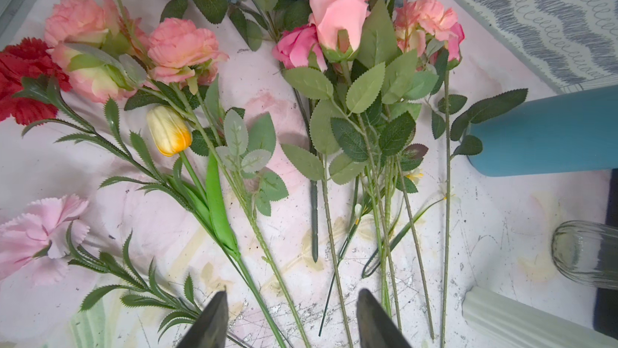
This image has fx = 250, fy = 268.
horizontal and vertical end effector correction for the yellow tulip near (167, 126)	112mm left, 14mm up
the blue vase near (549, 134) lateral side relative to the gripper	right
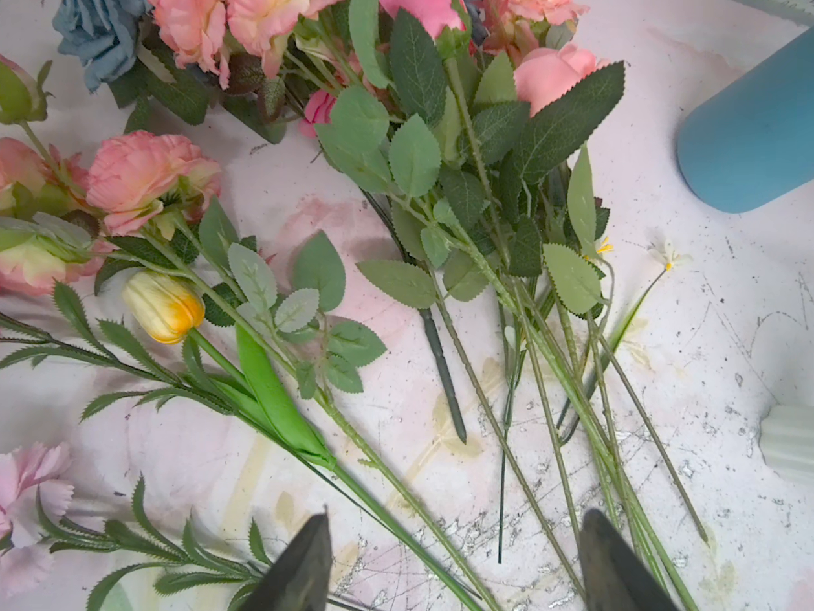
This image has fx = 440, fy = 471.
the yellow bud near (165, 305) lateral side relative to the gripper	left
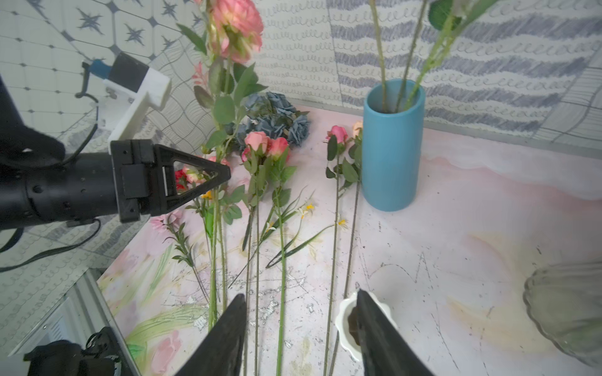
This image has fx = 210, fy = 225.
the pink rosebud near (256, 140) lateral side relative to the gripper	left
